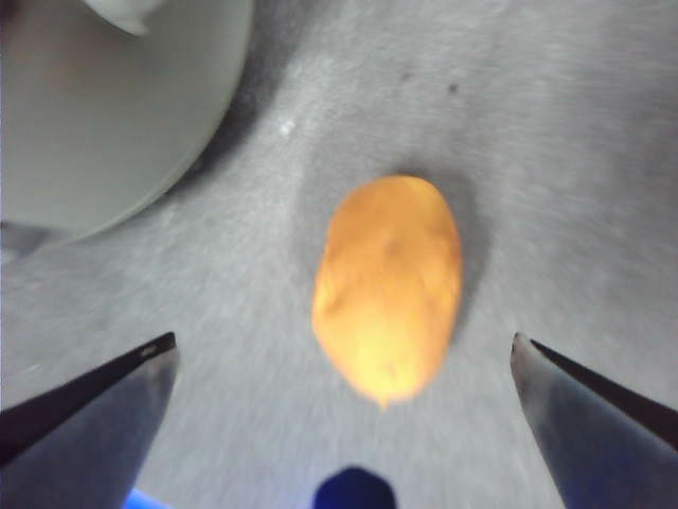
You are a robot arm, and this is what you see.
Do you know how wide the potato at (388,286) is?
[a] 41 mm
[b] 60 mm
[b]
Please tell me how long the potato at (388,286) is.
[a] 25 mm
[b] 13 mm
[c] 92 mm
[d] 47 mm
[c]
distance from camera to the potato at (388,286)?
[a] 393 mm
[b] 183 mm
[b]
